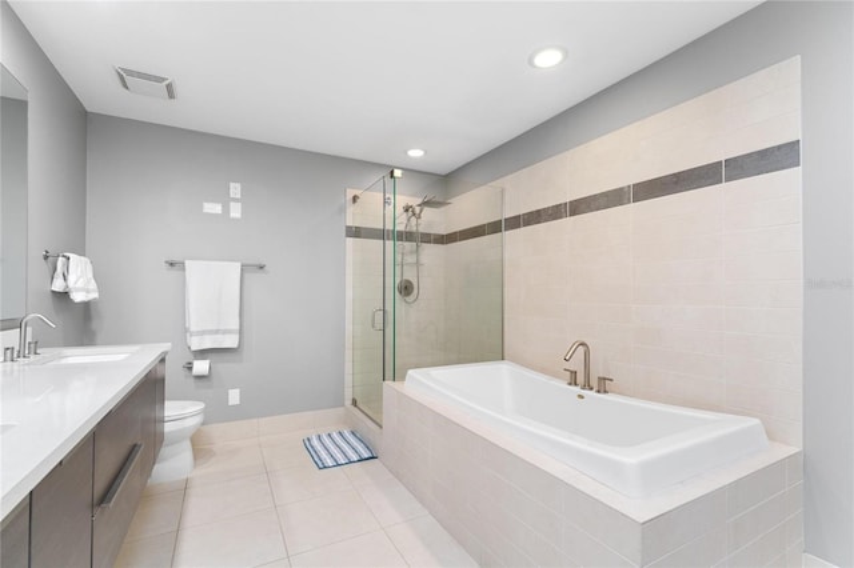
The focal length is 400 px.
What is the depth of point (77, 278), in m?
2.152
